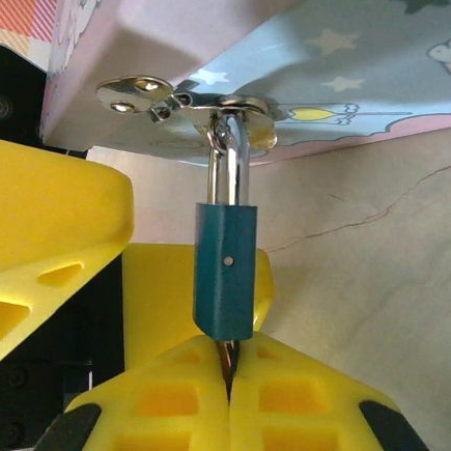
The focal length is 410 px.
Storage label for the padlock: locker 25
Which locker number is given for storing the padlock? The padlock should go in locker 25.
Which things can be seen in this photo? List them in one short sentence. There are yellow gripper fingers, a teal padlock, a metal latch and a pastel printed box on a pale surface.
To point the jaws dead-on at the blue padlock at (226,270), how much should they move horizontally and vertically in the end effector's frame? I'd say 0 mm left and 28 mm up.
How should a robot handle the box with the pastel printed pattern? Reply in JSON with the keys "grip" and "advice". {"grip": "gentle", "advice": "Hold it steady and avoid scratching the printed surface or bending the metal latch."}
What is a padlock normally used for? Keeping something locked shut
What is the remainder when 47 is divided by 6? The remainder is 5.
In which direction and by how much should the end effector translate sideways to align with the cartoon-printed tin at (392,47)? Probably 22 mm right.
